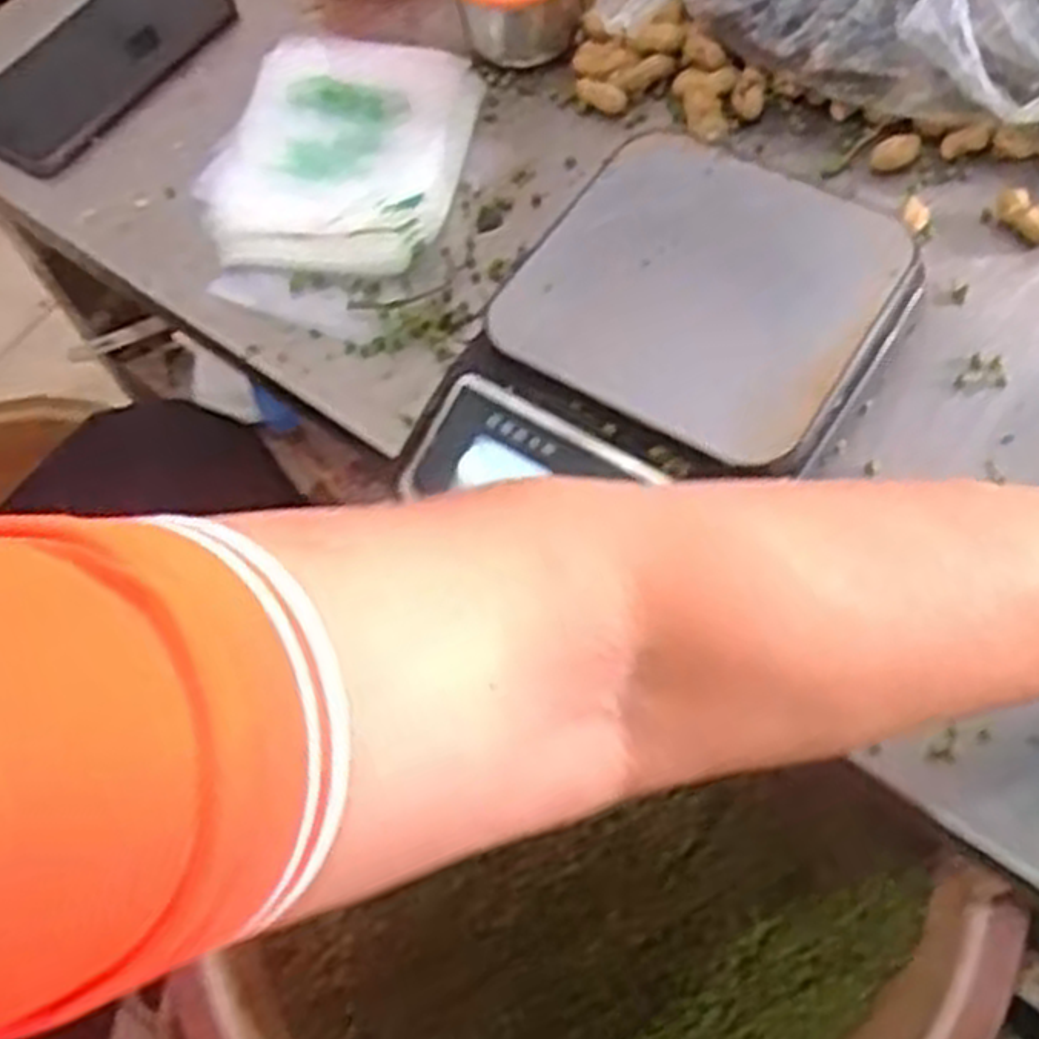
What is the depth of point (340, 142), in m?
0.61
